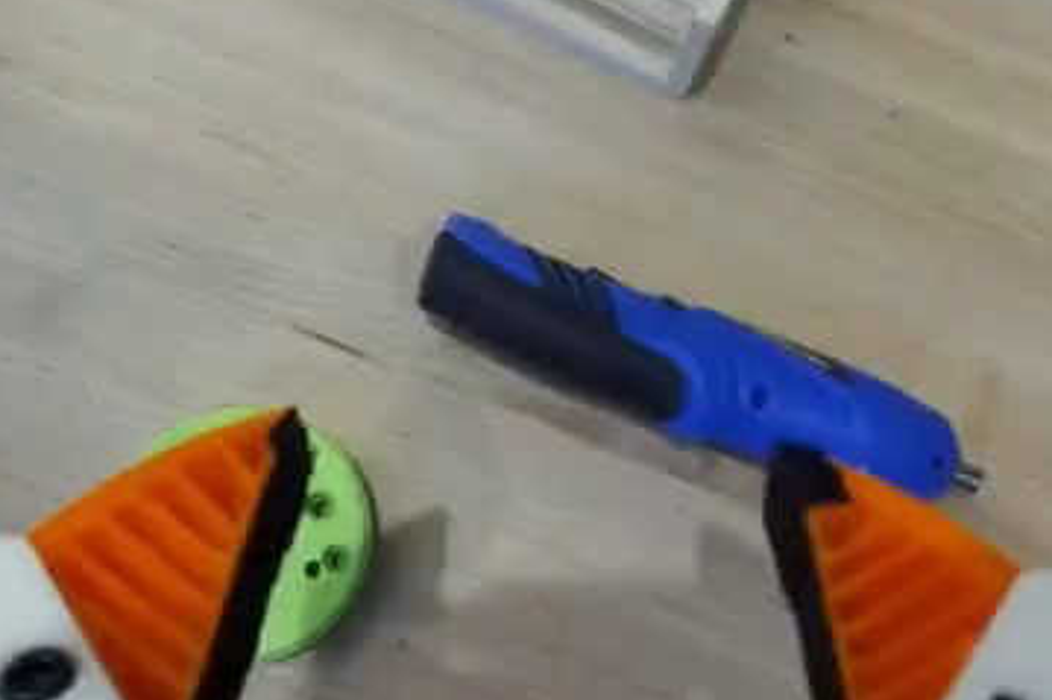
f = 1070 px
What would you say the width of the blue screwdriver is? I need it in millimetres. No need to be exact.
~47 mm
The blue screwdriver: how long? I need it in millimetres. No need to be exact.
~221 mm
